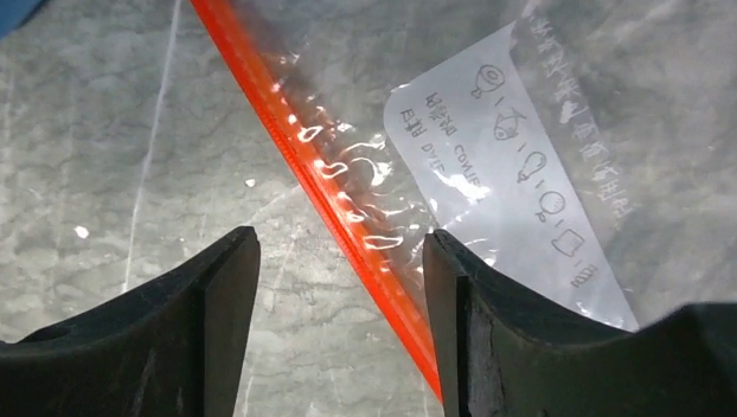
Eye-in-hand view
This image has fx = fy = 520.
Query: Depth reading at the point at (311, 290), in cm?
Result: 23.4 centimeters.
Query: does the camera sit more than 12 centimeters from the point at (277, 284)
Yes or no?
Result: Yes.
Query: Depth estimate for the point at (251, 58), please. I need it in cm.
Result: 19.5 centimeters.
Query: The point at (646, 321) is how far from the camera, in cm?
Result: 20.6 centimeters.
Query: How far away does the point at (609, 309) sit from the point where this was shot, in cm?
Result: 20.8 centimeters.
Query: Kindly provide the distance between the point at (611, 123) and the point at (311, 290). I need it in cm.
Result: 14.1 centimeters.
